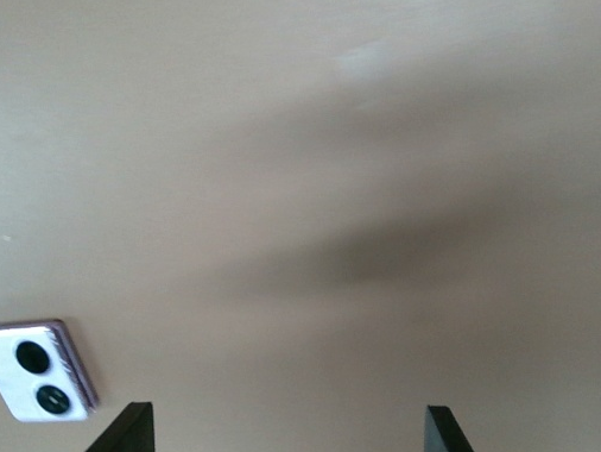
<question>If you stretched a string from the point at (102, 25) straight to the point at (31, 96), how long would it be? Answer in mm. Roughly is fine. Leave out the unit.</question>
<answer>70</answer>
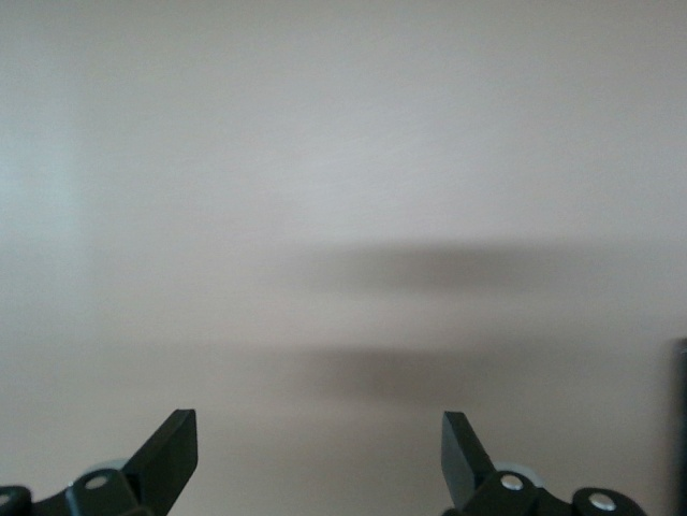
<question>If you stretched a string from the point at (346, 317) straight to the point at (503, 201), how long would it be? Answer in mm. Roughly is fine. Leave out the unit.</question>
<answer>126</answer>
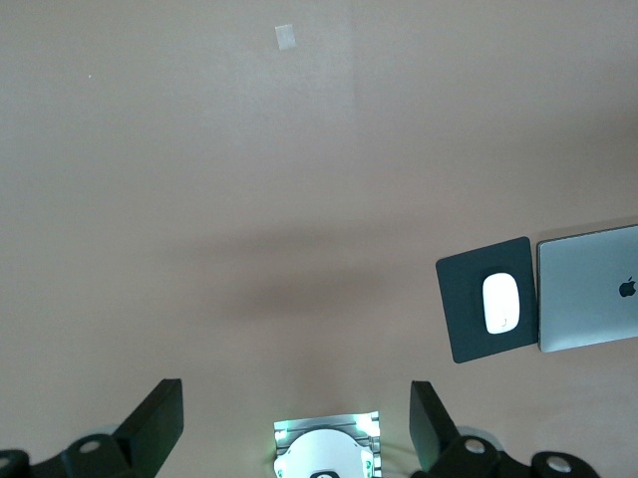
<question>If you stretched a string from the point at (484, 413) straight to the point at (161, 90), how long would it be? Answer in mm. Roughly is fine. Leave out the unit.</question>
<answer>787</answer>
